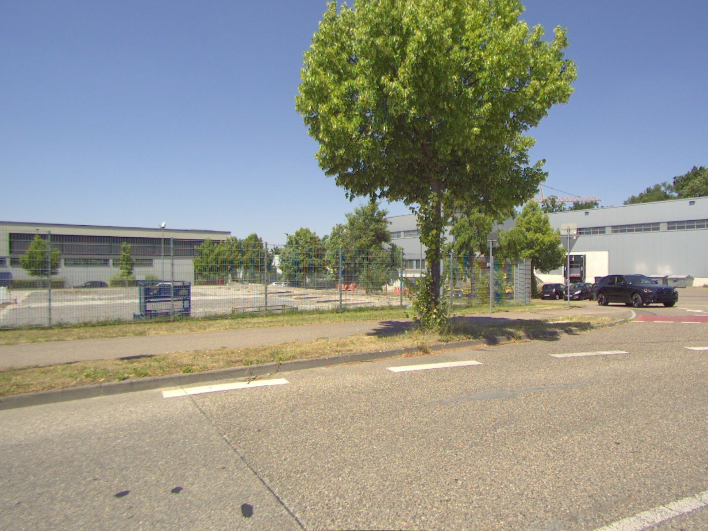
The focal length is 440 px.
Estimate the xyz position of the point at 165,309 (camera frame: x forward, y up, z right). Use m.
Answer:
(11.38, -1.08, -4.78)

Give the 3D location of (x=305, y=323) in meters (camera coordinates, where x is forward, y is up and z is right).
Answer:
(10.62, -1.34, -1.16)

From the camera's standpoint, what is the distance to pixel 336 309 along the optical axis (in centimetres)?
1358

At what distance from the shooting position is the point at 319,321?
36.9 ft

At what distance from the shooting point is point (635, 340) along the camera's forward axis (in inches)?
327

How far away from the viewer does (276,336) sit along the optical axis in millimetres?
8541

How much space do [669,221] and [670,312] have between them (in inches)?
2112

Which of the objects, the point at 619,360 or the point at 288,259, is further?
the point at 288,259

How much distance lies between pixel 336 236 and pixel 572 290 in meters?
21.8

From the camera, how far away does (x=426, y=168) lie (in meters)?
8.58

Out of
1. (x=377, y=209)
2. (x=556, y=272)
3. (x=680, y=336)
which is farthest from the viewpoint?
(x=556, y=272)

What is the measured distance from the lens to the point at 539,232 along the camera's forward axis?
39.8 m

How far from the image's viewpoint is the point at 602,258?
64.2m

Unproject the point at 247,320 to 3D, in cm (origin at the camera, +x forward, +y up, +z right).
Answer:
(1105, -132, -265)

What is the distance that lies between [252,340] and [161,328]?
2.55 m

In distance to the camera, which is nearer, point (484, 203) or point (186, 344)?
point (186, 344)

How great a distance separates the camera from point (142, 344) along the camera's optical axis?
7.92 m

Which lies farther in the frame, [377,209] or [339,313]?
[377,209]

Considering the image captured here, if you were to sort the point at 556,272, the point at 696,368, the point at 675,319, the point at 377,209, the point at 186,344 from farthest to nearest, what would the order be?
the point at 556,272 > the point at 377,209 > the point at 675,319 > the point at 186,344 > the point at 696,368

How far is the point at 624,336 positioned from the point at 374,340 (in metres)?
5.32

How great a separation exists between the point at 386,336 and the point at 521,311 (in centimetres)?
784

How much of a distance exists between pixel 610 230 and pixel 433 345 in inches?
2648

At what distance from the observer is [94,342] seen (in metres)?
7.97
